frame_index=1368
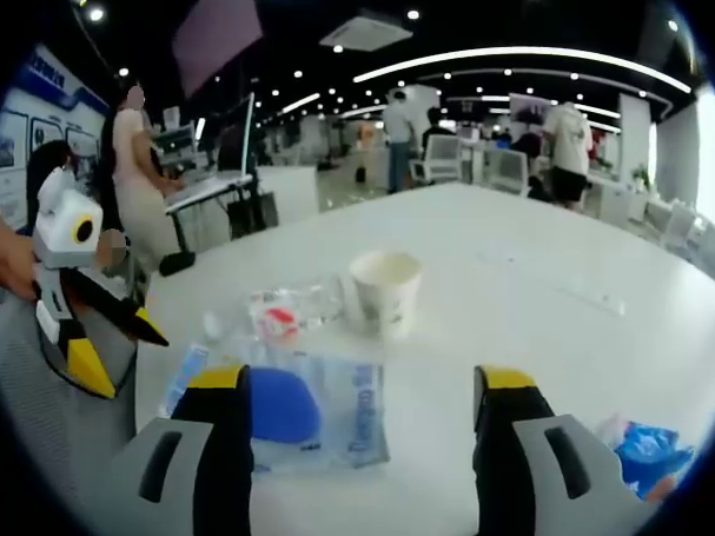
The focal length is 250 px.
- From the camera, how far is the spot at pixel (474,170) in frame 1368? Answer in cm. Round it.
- 318cm
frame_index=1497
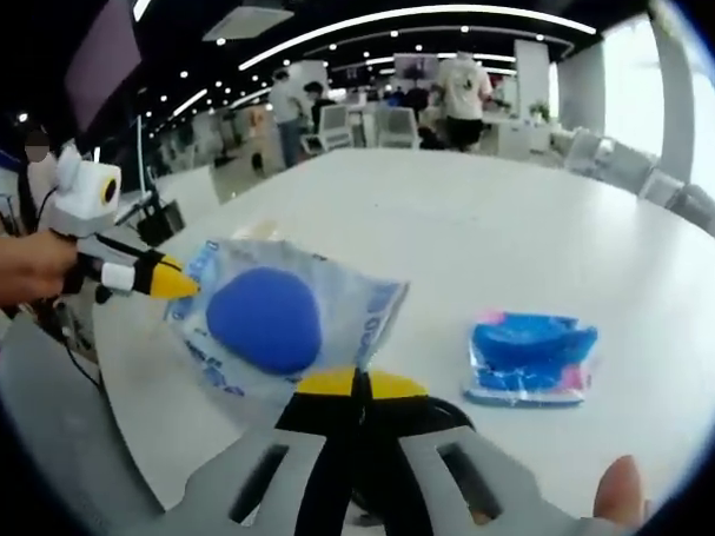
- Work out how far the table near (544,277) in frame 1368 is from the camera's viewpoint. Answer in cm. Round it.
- 33cm
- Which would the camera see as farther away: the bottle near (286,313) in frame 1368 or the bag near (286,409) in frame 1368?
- the bottle
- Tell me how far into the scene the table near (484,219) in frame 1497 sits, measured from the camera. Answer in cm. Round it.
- 42cm
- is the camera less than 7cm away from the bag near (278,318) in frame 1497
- no
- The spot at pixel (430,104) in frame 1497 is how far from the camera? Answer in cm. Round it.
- 218cm
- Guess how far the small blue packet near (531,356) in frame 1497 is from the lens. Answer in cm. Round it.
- 18cm
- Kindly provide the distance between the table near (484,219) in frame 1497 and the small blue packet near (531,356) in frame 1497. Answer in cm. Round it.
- 31cm
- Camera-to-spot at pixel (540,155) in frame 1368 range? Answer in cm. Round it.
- 183cm
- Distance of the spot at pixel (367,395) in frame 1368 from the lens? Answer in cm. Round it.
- 18cm
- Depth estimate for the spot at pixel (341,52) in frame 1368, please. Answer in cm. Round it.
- 296cm
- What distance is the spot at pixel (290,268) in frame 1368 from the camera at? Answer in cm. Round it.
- 43cm
